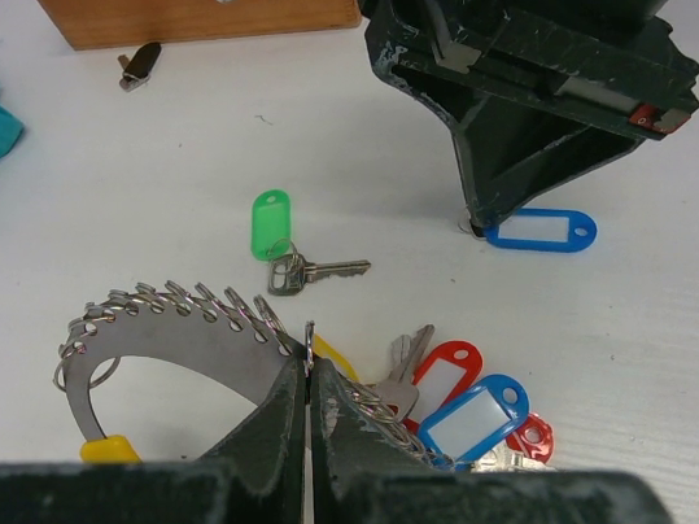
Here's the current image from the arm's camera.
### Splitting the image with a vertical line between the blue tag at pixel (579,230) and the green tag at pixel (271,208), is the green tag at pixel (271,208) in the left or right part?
left

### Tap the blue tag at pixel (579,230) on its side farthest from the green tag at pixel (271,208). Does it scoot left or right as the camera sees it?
left

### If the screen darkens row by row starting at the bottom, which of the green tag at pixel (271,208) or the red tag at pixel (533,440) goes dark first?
the red tag

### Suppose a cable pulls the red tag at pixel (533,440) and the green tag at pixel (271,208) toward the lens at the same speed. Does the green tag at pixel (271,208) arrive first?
no

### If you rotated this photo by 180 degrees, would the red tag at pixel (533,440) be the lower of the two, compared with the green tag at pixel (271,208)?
no

